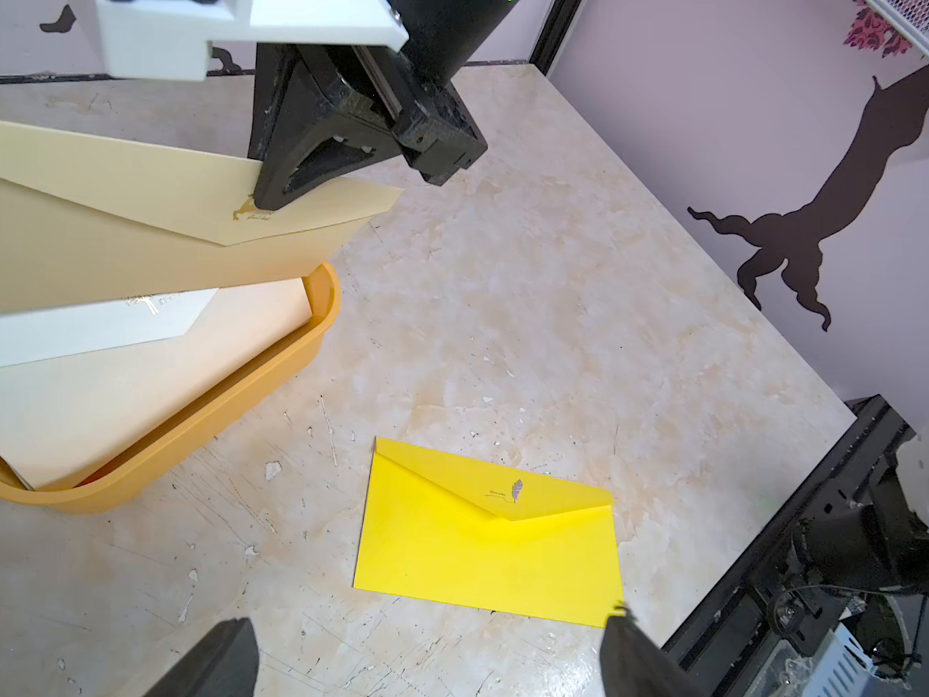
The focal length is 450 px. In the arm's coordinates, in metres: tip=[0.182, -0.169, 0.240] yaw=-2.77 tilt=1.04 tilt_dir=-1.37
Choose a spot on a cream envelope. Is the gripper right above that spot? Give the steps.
Cream envelope: pixel (94, 218)
Where the gripper would land: (319, 673)
Offset right in the image ≈ -0.120 m
Offset up in the image ≈ 0.141 m
Image right, in the arm's axes = (cos(yaw), sin(yaw)) = (cos(-2.77), sin(-2.77)) = (-0.932, -0.363)
Image up, in the arm's axes = (-sin(yaw), cos(yaw)) = (0.363, -0.932)
Move = offset right × image right + offset up × image up = -0.120 × (-0.932, -0.363) + 0.141 × (0.363, -0.932) = (0.163, -0.088) m
Target = tip + move = (0.182, -0.169) + (0.163, -0.088) = (0.345, -0.257) m
Distance to move = √(0.163² + (-0.088)²) = 0.185 m
Lined up (within 0.02 m)? 0.185 ≥ 0.02, so no
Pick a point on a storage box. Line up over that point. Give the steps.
Storage box: pixel (207, 415)
Where the gripper would land: (319, 673)
Offset right in the image ≈ -0.087 m
Offset up in the image ≈ 0.127 m
Image right, in the arm's axes = (cos(yaw), sin(yaw)) = (cos(-2.77), sin(-2.77)) = (-0.932, -0.363)
Image up, in the arm's axes = (-sin(yaw), cos(yaw)) = (0.363, -0.932)
Move = offset right × image right + offset up × image up = -0.087 × (-0.932, -0.363) + 0.127 × (0.363, -0.932) = (0.127, -0.087) m
Target = tip + move = (0.182, -0.169) + (0.127, -0.087) = (0.309, -0.256) m
Distance to move = √(0.127² + (-0.087)²) = 0.154 m
Lined up before moving (within 0.02 m)? 0.154 ≥ 0.02, so no
